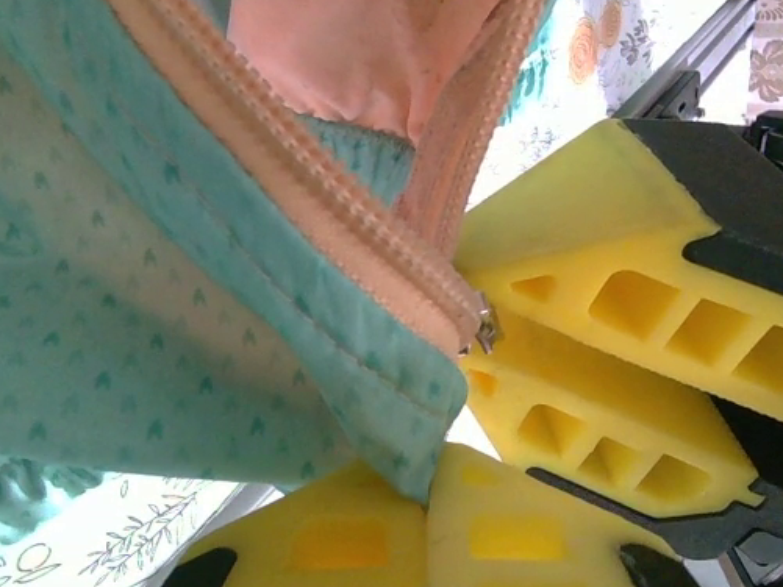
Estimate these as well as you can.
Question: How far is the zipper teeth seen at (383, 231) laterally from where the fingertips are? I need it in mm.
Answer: left by 6 mm

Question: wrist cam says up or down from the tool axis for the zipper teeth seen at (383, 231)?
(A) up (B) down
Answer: A

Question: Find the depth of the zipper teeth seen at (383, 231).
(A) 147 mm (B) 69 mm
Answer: B

